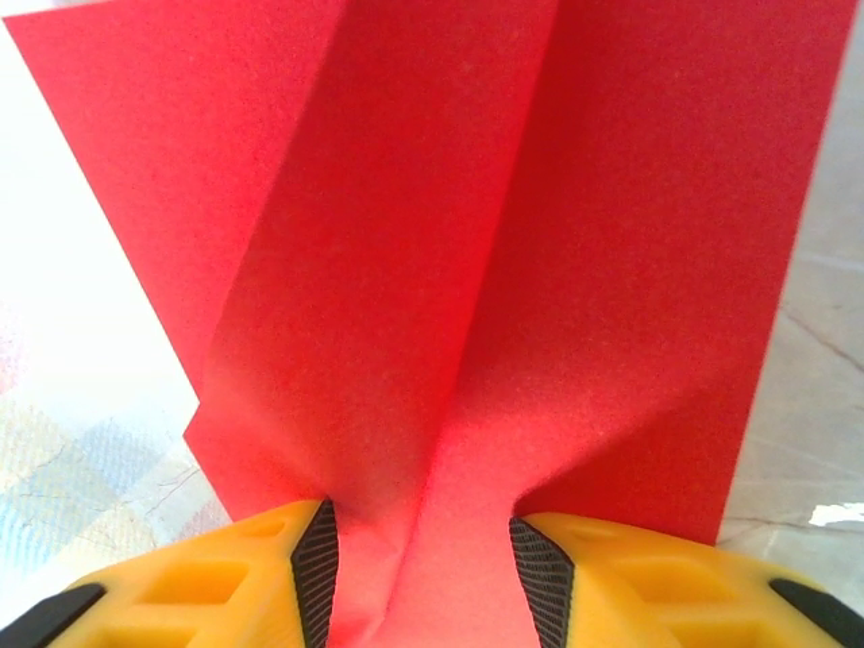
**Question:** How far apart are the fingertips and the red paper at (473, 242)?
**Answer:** about 2.2 inches

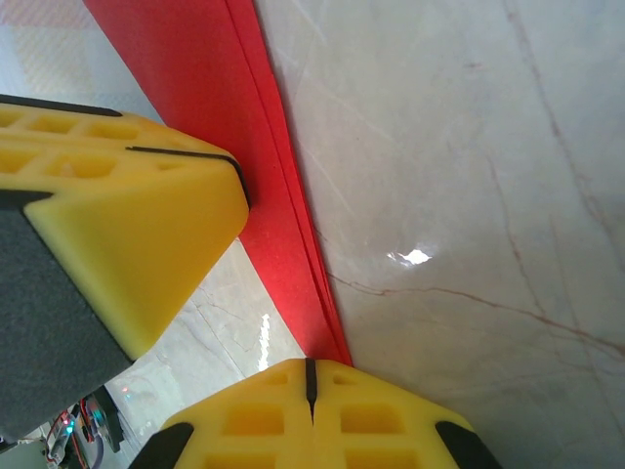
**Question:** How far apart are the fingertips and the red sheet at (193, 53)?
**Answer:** about 3.2 inches

